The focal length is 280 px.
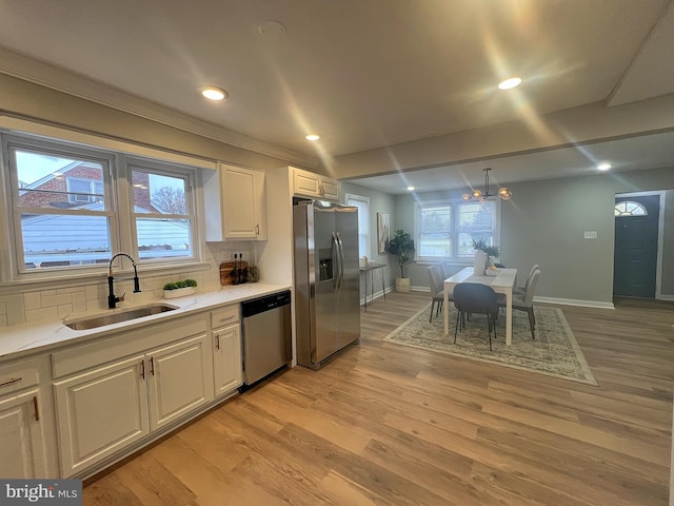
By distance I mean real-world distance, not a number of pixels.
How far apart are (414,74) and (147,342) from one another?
2.56 metres

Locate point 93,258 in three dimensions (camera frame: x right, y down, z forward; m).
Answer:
(-1.92, 0.05, 2.21)

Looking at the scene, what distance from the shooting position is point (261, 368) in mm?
2762

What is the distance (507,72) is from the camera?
1.90m

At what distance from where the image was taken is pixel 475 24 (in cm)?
145

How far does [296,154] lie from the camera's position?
3.66 m

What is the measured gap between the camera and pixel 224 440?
80.1 inches

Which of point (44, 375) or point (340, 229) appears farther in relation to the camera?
point (340, 229)

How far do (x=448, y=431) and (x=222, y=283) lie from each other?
2514 millimetres

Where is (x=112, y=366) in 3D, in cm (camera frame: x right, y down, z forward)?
(-140, 70, 175)

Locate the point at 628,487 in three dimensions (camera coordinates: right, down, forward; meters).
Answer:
(1.65, 1.33, 1.59)

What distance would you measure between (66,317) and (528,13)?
10.9 feet

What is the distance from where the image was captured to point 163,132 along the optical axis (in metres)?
2.40

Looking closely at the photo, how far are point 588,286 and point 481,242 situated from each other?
236cm

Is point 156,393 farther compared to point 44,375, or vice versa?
point 156,393

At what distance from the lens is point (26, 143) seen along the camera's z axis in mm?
1896

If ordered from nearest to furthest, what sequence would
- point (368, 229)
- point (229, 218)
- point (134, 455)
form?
point (134, 455)
point (229, 218)
point (368, 229)

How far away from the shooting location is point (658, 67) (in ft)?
5.81

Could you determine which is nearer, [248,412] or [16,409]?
[16,409]

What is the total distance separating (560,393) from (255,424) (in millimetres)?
2671

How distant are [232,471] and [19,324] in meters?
1.68

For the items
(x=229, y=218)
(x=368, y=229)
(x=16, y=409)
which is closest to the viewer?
(x=16, y=409)

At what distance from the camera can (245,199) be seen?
9.86ft
